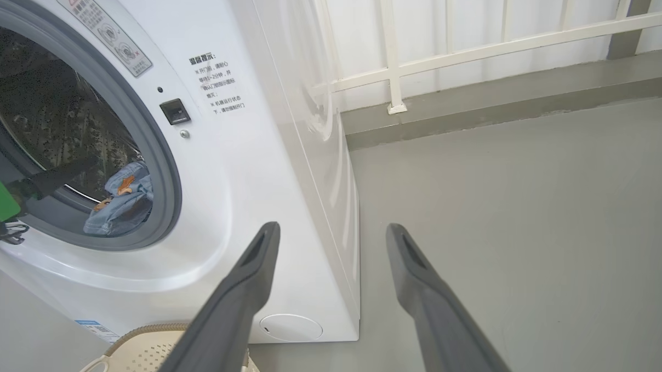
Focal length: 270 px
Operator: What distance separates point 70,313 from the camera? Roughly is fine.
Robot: Close to 484 millimeters.
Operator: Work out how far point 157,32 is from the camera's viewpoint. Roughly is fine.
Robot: Estimated at 187 millimeters.
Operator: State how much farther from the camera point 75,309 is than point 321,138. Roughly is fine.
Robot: That's about 88 millimeters.
